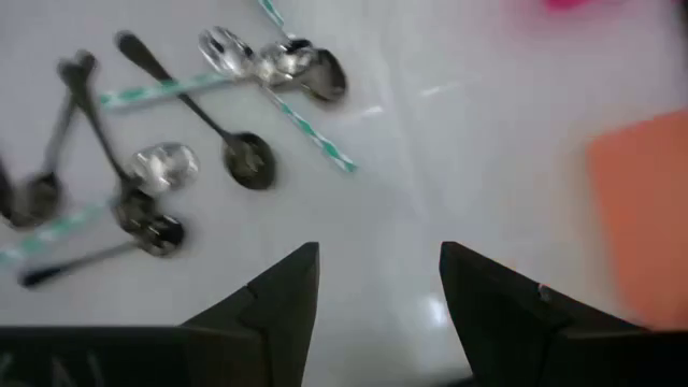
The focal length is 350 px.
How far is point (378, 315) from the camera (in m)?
0.328
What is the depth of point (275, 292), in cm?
7.1
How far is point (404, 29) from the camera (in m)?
0.317
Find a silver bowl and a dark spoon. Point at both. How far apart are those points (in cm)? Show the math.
Silver bowl: pixel (163, 167), depth ≈ 31.7 cm
Dark spoon: pixel (249, 161), depth ≈ 30.0 cm
Gap across the image ≈ 8.4 cm
Depth gap = 31.7 − 30.0 = 1.7 cm
Total distance = √(gap across the image² + depth gap²) = √(8.4² + 1.7²) = 8.6 cm
